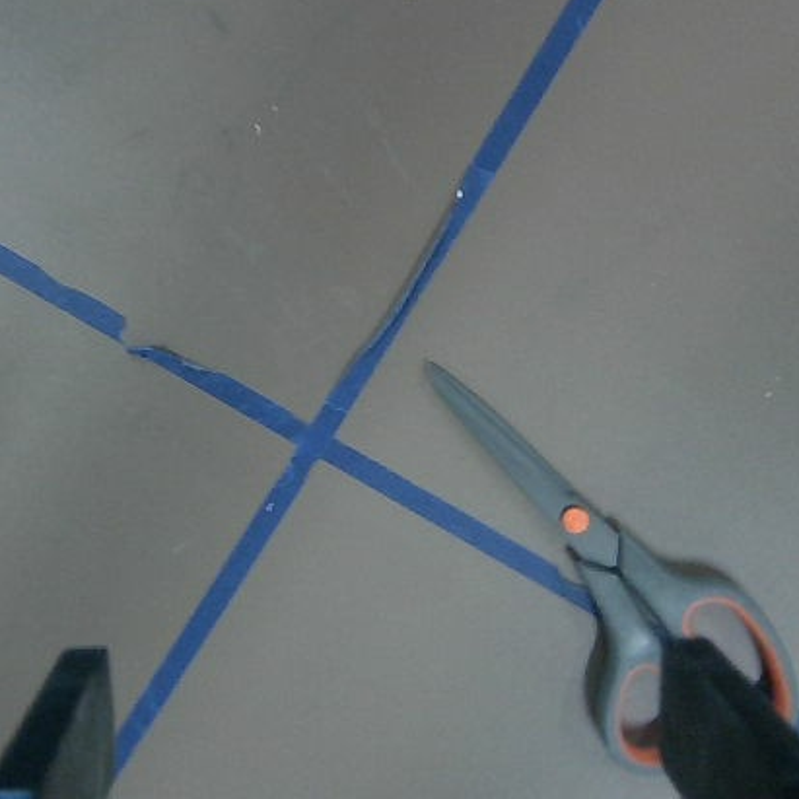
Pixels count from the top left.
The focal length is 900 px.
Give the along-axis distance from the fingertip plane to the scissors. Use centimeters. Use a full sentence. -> The forward distance from the fingertips along the tool axis to the scissors is 17.4 cm.
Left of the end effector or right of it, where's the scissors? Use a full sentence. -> Aligning the TCP with the scissors requires a shift to the right.
